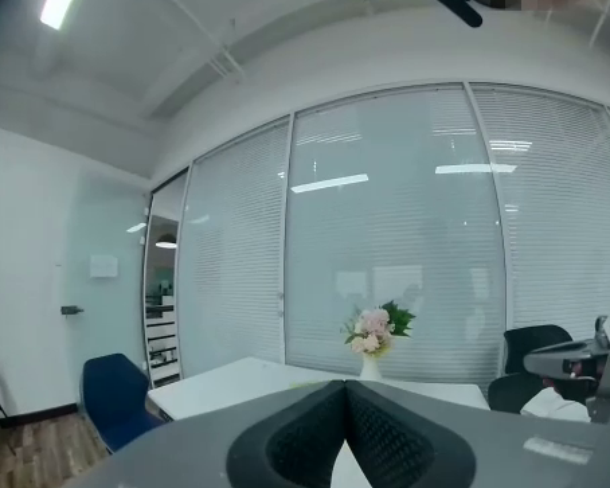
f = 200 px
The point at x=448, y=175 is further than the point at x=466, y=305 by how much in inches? roughly 6 inches
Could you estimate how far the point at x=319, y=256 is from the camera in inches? roughly 39 inches
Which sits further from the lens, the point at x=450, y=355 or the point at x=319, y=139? the point at x=319, y=139
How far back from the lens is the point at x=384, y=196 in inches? roughly 36 inches
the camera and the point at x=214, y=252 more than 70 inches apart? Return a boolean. false
